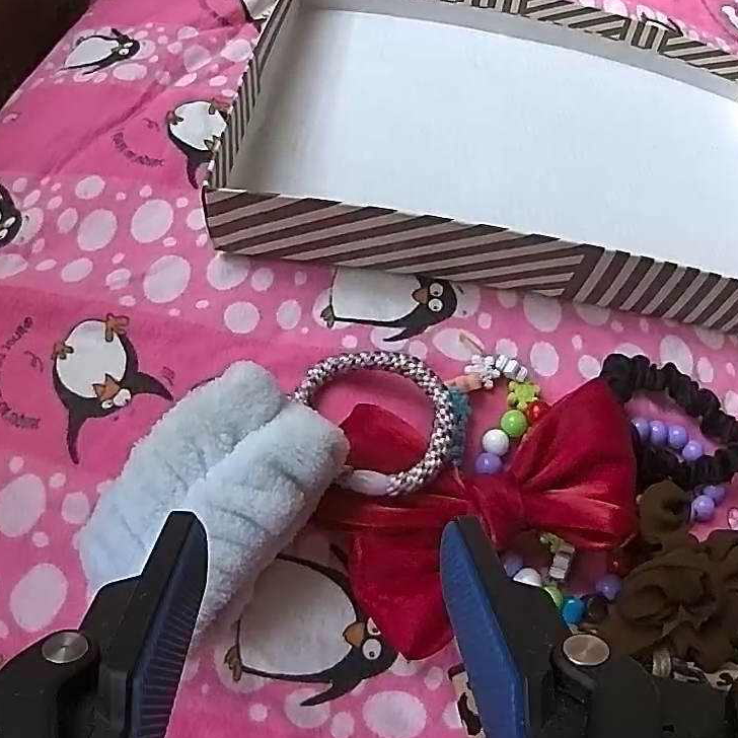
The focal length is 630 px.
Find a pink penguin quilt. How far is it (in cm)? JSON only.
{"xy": [127, 290], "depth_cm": 24.2}
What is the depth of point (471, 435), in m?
0.216
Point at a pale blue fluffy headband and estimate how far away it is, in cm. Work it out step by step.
Pixel: (218, 472)
Edge pixels: (132, 449), (276, 554)
Apparent size = sqrt((276 - 132)^2 + (554 - 449)^2) = 178 px
Actual size ≈ 4.9 cm
Distance = focal length * actual size / apparent size = 630 * 4.9 / 178 = 17.3 cm
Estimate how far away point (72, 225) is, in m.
0.256
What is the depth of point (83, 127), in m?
0.284
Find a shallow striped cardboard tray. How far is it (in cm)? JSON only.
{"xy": [431, 239], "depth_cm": 22.5}
